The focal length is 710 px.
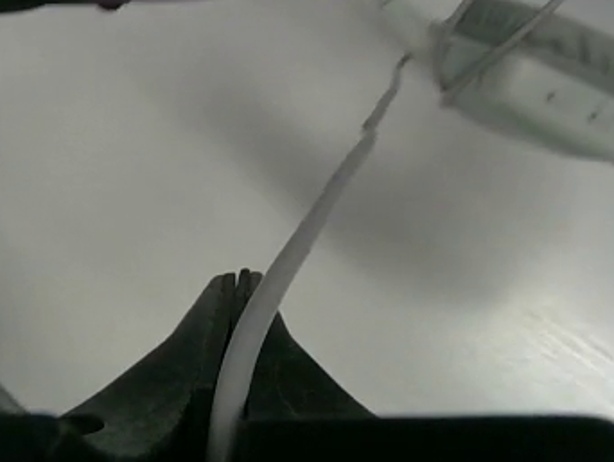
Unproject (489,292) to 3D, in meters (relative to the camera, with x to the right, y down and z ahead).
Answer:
(0.122, 0.041, 0.489)

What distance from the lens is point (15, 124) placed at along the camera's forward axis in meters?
0.547

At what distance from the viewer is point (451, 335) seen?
483 millimetres

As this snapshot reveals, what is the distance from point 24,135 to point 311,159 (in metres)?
0.228

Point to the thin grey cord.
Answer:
(304, 229)

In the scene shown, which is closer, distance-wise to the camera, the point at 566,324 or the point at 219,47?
the point at 566,324

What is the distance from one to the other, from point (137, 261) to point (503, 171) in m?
0.270

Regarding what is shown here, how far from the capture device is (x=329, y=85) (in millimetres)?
541

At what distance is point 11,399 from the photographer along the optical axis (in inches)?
19.09

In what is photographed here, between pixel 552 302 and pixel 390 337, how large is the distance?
11.0 cm

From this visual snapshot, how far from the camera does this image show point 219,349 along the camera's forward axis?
10.0 centimetres

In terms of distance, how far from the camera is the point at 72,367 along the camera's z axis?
0.490 metres

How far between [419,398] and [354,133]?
0.633 ft

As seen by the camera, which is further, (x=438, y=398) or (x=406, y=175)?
(x=406, y=175)

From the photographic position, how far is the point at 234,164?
1.729 ft

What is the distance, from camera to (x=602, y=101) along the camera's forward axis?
12.19 inches

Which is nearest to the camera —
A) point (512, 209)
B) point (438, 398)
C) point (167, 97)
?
point (438, 398)

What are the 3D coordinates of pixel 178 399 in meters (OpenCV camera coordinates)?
(-0.015, 0.019, 0.082)
